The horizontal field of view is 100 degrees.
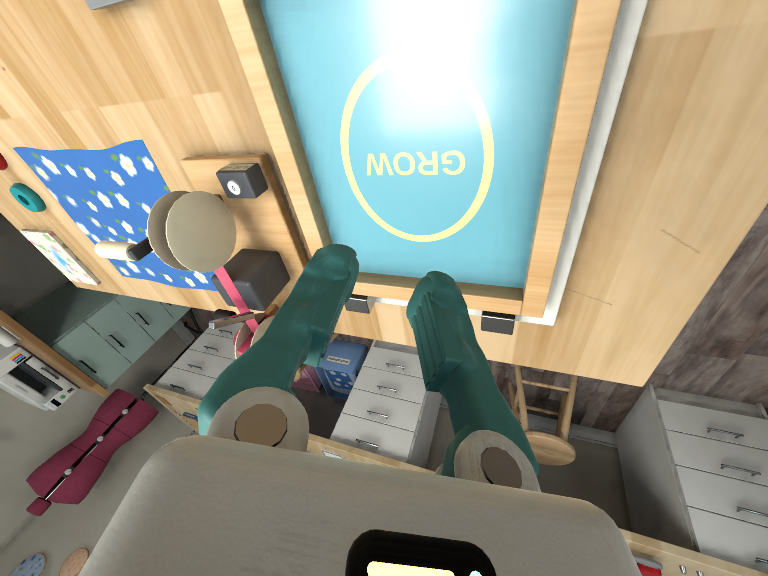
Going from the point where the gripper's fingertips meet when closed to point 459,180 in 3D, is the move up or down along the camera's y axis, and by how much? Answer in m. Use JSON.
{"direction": "up", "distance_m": 0.108}

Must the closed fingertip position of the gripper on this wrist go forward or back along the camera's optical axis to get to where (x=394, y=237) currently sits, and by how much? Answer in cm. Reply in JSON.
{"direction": "forward", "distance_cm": 28.3}

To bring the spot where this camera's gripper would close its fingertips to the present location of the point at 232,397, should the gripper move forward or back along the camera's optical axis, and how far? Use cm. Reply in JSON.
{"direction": "back", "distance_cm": 6.0}

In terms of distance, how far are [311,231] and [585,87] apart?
0.31 meters

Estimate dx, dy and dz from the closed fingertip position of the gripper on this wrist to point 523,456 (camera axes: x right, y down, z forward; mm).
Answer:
(31, 40, -50)

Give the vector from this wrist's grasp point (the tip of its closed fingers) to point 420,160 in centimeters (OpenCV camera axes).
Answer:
(3.7, -12.8, 20.6)

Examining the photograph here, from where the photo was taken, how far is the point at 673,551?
1.15m

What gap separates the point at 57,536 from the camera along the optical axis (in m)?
2.07

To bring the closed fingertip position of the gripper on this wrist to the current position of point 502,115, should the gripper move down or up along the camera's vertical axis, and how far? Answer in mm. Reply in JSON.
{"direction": "up", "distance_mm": 148}

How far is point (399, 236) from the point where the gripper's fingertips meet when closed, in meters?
0.29

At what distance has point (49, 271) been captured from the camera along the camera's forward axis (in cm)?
213.4

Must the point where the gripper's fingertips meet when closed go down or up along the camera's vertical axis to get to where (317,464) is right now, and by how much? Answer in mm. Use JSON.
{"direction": "down", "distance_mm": 26}

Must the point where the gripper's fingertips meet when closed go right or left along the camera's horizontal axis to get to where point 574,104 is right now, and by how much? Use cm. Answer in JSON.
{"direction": "right", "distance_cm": 14.1}

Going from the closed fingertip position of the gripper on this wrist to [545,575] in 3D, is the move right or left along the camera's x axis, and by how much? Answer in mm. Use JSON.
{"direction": "right", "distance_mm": 21}

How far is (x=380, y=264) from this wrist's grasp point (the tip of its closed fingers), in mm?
323

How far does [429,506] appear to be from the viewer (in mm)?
44

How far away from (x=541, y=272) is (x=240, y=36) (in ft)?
1.19

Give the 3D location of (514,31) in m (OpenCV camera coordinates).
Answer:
(0.097, -0.191, 0.241)

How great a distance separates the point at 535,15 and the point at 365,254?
29.0 centimetres

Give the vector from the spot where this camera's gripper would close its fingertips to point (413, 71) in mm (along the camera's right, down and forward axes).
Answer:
(25, -186, 156)
